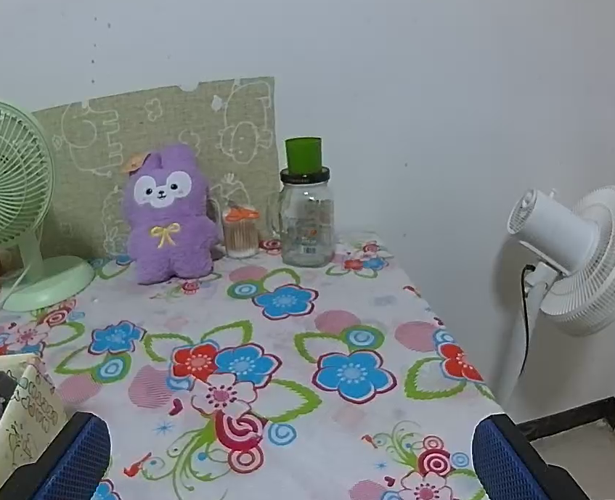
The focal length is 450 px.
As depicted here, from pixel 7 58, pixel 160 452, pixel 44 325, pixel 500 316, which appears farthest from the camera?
pixel 500 316

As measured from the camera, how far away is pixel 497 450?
9.3 centimetres

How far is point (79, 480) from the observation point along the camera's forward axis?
8.4cm

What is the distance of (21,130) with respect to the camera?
1.567 ft

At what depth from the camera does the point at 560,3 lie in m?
0.695

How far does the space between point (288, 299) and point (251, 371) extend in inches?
6.04

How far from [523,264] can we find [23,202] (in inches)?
36.96

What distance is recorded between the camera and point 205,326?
52.5 cm

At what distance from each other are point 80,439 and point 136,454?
0.289m

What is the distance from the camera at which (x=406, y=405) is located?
1.253 ft

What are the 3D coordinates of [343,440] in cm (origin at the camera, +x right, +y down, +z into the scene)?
(3.1, 15.7, 34.6)

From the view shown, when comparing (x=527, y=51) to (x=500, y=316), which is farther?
(x=500, y=316)

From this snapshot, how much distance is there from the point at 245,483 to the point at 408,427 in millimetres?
146

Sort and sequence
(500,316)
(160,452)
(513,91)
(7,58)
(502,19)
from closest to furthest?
(160,452) < (7,58) < (502,19) < (513,91) < (500,316)

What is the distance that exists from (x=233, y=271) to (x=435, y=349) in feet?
1.091

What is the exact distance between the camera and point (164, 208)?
0.638 metres

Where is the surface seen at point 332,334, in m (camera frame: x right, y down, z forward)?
(0.028, 0.095, 0.498)

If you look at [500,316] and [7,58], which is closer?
[7,58]

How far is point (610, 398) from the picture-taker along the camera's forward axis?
1148 mm

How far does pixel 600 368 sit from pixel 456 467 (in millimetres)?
1084

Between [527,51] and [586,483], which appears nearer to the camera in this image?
[527,51]

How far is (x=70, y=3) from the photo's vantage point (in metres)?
0.593

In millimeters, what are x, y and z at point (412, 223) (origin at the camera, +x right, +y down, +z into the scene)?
(197, -52, 828)
